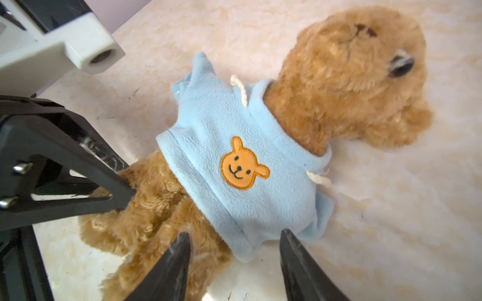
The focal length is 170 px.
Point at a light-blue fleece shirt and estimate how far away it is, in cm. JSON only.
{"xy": [240, 166], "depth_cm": 12.9}
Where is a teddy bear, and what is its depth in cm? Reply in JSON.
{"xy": [226, 182], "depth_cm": 12.4}
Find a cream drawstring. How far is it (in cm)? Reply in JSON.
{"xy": [318, 179], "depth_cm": 13.7}
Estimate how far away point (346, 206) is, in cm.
16.9
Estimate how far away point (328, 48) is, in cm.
11.9
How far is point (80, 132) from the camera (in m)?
0.146
